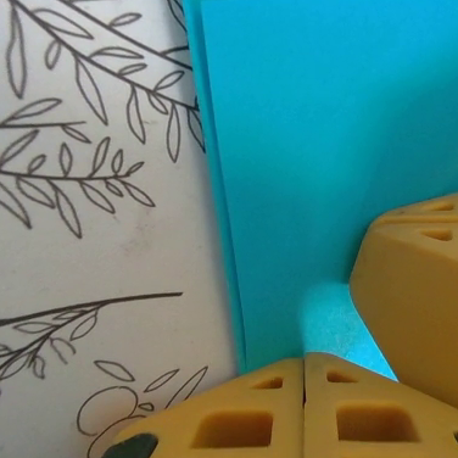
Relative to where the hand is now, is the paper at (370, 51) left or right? right
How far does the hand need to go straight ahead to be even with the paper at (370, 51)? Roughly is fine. about 1 cm
